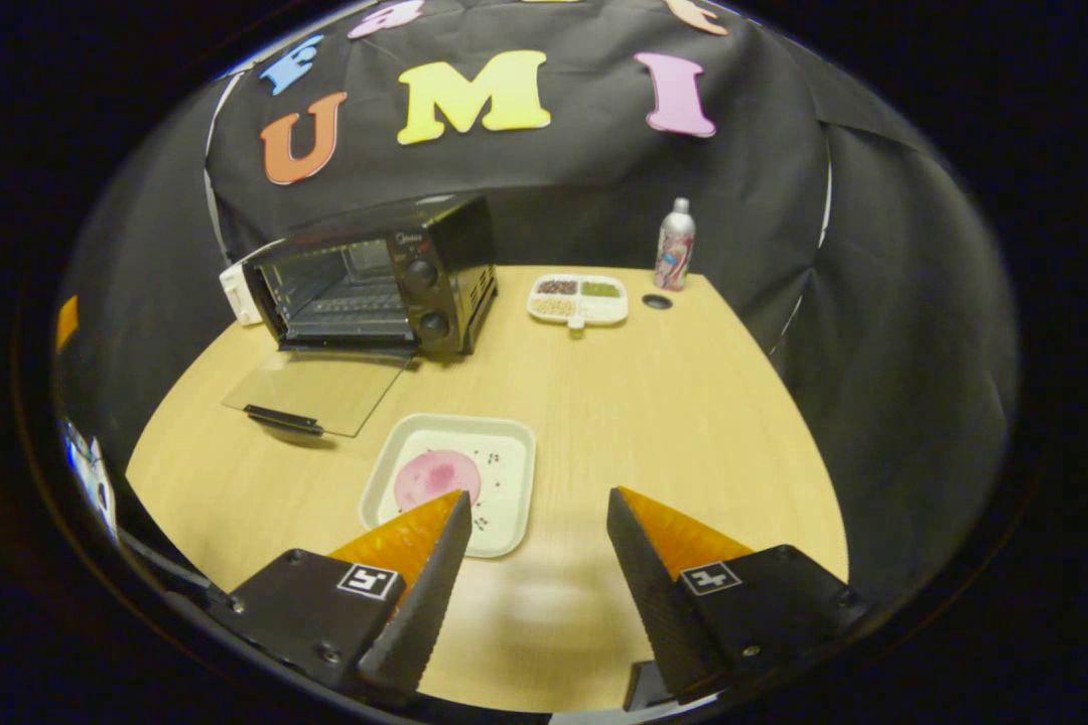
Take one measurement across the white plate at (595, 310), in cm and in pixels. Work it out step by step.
Actual span ~ 15.7 cm
Edge pixels: (527, 301), (627, 301)
Span in the image = 627 - 527 = 100 px
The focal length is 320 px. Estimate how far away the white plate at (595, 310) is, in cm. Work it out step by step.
Distance = focal length * actual span / span in the image = 320 * 15.7 / 100 = 50.2 cm
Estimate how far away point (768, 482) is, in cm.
23.4
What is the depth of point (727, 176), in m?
0.492
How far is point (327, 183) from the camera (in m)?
0.549
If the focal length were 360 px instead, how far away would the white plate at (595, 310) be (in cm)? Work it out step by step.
Distance = focal length * actual span / span in the image = 360 * 15.7 / 100 = 56.5 cm
